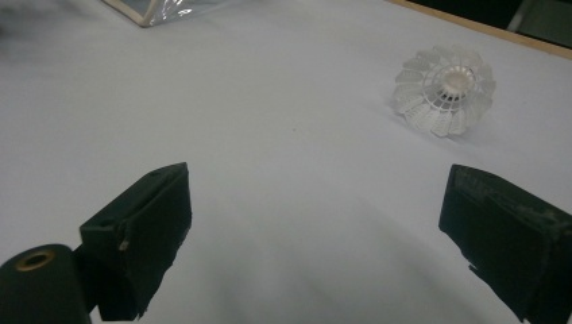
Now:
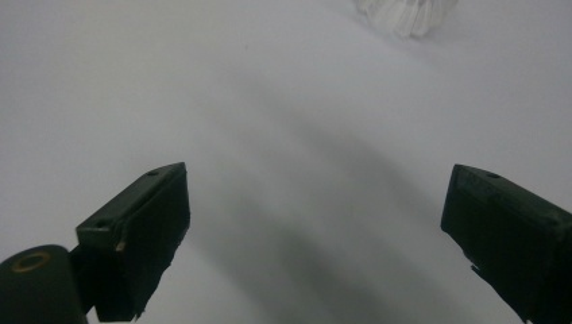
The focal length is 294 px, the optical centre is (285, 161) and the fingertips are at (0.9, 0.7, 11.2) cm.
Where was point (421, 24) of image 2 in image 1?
[457, 126]
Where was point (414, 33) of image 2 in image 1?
[451, 133]
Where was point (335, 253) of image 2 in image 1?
out of view
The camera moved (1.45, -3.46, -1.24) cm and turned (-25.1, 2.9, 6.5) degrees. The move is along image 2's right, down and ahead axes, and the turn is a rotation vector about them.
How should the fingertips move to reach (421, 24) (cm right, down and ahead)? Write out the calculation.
Same point in image 1: (457, 126)
Lens distortion: small
Without the rotation = (457, 126) rotated by (25.1, -2.9, -6.5) degrees = (453, -41)
Shift in y = -41 − 24 = -65 px
Pixels from centre = -41 − 161 = -202 px
Depth = (focal length × move down − pixels from centre × move ahead) / shift = (294 × (-3.46) − (-202) × (-1.24)) / (-65) = (-1017.24 − 250.48) / (-65) = -1267.72 / (-65) = 19.5 cm
Right of the camera = (x − centre x) × depth / focal length = (421 − 285) × 19.5 / 294 = 9.0 cm
Down from the camera = (y − centre y) × depth / focal length = (24 − 161) × 19.5 / 294 = -9.1 cm
Offset = (right, down, depth) − fingertips = (9.0, -9.1, 19.5) − (0.9, 0.7, 11.2) = (8.1, -9.8, 8.3) cm
If I closed now, would that point be between the fingertips? no
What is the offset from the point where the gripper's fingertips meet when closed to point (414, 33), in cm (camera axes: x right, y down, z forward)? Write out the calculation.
Same point in image 1: (451, 133)
Lens distortion: small
Without the rotation = (451, 133) rotated by (25.1, -2.9, -6.5) degrees = (445, -31)
Shift in y = -31 − 33 = -64 px
Pixels from centre = -31 − 161 = -192 px
Depth = (focal length × move down − pixels from centre × move ahead) / shift = (294 × (-3.46) − (-192) × (-1.24)) / (-64) = (-1017.24 − 238.08) / (-64) = -1255.32 / (-64) = 19.6 cm
Right of the camera = (x − centre x) × depth / focal length = (414 − 285) × 19.6 / 294 = 8.6 cm
Down from the camera = (y − centre y) × depth / focal length = (33 − 161) × 19.6 / 294 = -8.5 cm
Offset = (right, down, depth) − fingertips = (8.6, -8.5, 19.6) − (0.9, 0.7, 11.2) = (7.7, -9.2, 8.4) cm
If I closed now, would that point be between the fingertips? no
